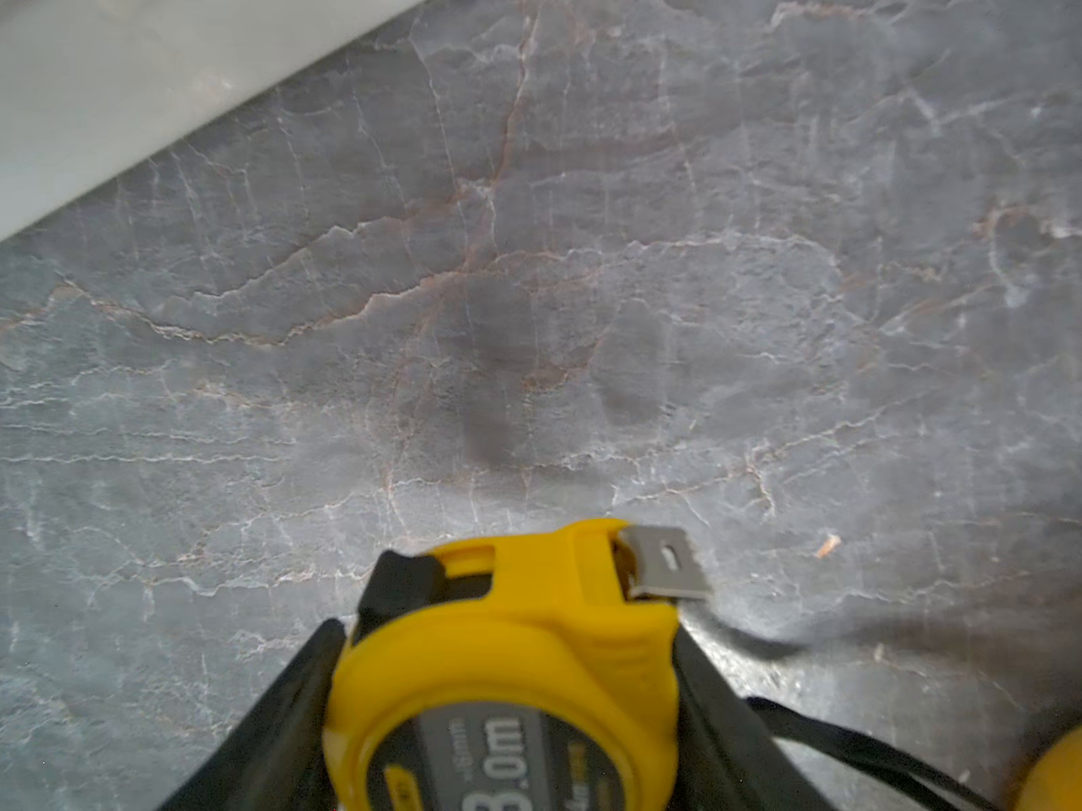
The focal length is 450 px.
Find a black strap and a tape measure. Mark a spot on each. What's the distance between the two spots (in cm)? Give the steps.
Black strap: at (863, 753), depth ≈ 14.4 cm
Tape measure: at (503, 694), depth ≈ 6.5 cm
Offset in the image plane ≈ 13.4 cm
Depth offset = 14.4 − 6.5 = 7.9 cm
Distance = √(offset in the image plane² + depth offset²) = √(13.4² + 7.9²) = 15.6 cm
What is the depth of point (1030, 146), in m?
0.122
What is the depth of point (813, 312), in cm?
13.1
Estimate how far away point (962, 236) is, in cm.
12.6
